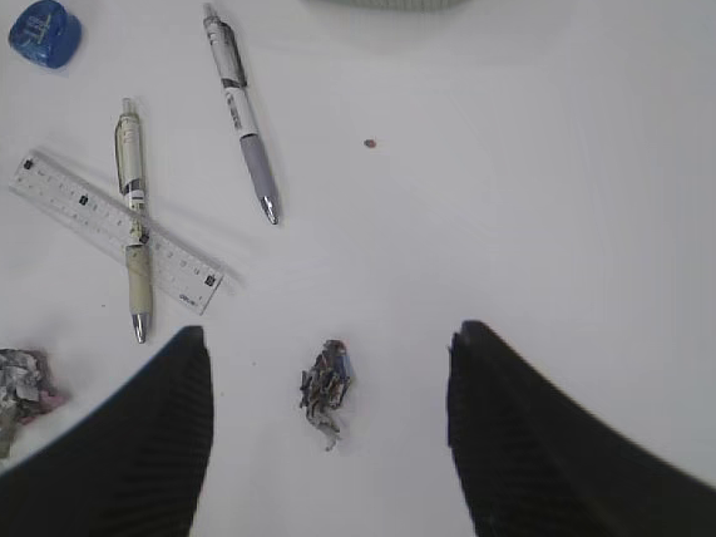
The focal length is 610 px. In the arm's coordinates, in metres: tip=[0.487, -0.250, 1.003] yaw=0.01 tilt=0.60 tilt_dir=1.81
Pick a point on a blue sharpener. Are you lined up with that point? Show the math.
Blue sharpener: at (47, 34)
Where the gripper would land if lowered vertically: (382, 318)
Gap right in the picture ≈ -0.206 m
Gap up in the picture ≈ 0.178 m
Picture right, in the arm's axes = (cos(yaw), sin(yaw)) = (cos(0.01), sin(0.01)) = (1.000, 0.010)
Picture up, in the arm's axes = (-sin(yaw), cos(yaw)) = (-0.010, 1.000)
Move = gap right · picture right + gap up · picture up = -0.206 · (1.000, 0.010) + 0.178 · (-0.010, 1.000) = (-0.208, 0.176) m
New position = tip + move = (0.487, -0.250) + (-0.208, 0.176) = (0.279, -0.074) m
Length of the move = √((-0.208)² + 0.176²) = 0.272 m
Lined up (within 0.02 m)? 0.272 ≥ 0.02, so no
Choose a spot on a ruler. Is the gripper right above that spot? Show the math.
Ruler: at (186, 274)
Where the gripper would land if lowered vertically: (382, 318)
Gap right in the picture ≈ -0.108 m
Gap up in the picture ≈ 0.025 m
Picture right, in the arm's axes = (cos(yaw), sin(yaw)) = (cos(0.01), sin(0.01)) = (1.000, 0.010)
Picture up, in the arm's axes = (-sin(yaw), cos(yaw)) = (-0.010, 1.000)
Move = gap right · picture right + gap up · picture up = -0.108 · (1.000, 0.010) + 0.025 · (-0.010, 1.000) = (-0.108, 0.024) m
New position = tip + move = (0.487, -0.250) + (-0.108, 0.024) = (0.379, -0.226) m
Length of the move = √((-0.108)² + 0.024²) = 0.111 m
Lined up (within 0.02 m)? 0.111 ≥ 0.02, so no
